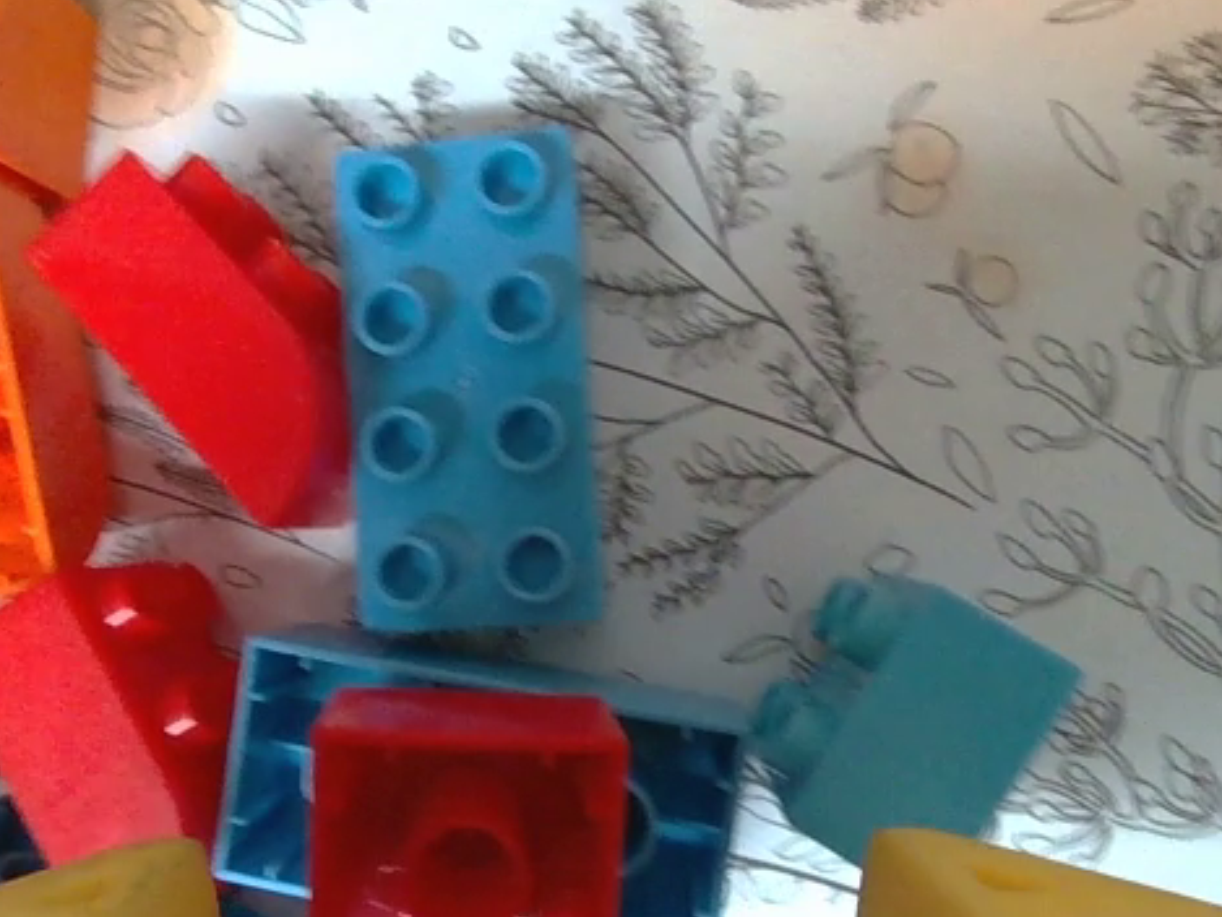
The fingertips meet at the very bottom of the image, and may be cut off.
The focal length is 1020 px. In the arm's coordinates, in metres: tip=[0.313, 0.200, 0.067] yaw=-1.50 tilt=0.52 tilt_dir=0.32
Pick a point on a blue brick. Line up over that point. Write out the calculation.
Blue brick: at (689, 782)
Spot straight below the gripper: (550, 853)
Error right in the picture ~ 0.014 m
Error up in the picture ~ 0.002 m
Picture right, in the arm's axes = (cos(yaw), sin(yaw)) = (cos(-1.50), sin(-1.50)) = (0.071, -0.997)
Picture up, in the arm's axes = (-sin(yaw), cos(yaw)) = (0.997, 0.071)
Move = error right * picture right + error up * picture up = 0.014 * (0.071, -0.997) + 0.002 * (0.997, 0.071) = (0.003, -0.014) m
Target = tip + move = (0.313, 0.200) + (0.003, -0.014) = (0.316, 0.186) m
Distance to move = sqrt(0.003**2 + (-0.014)**2) = 0.014 m
Lined up already (within 0.02 m)? 0.014 < 0.02, so yes
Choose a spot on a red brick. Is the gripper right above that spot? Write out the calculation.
Red brick: at (462, 900)
Spot straight below the gripper: (550, 853)
Error right in the picture ~ -0.009 m
Error up in the picture ~ -0.004 m
Picture right, in the arm's axes = (cos(yaw), sin(yaw)) = (cos(-1.50), sin(-1.50)) = (0.071, -0.997)
Picture up, in the arm's axes = (-sin(yaw), cos(yaw)) = (0.997, 0.071)
Move = error right * picture right + error up * picture up = -0.009 * (0.071, -0.997) + (-0.004) * (0.997, 0.071) = (-0.005, 0.009) m
Target = tip + move = (0.313, 0.200) + (-0.005, 0.009) = (0.308, 0.209) m
Distance to move = sqrt((-0.005)**2 + 0.009**2) = 0.010 m
Lined up (within 0.02 m)? 0.010 < 0.02, so yes
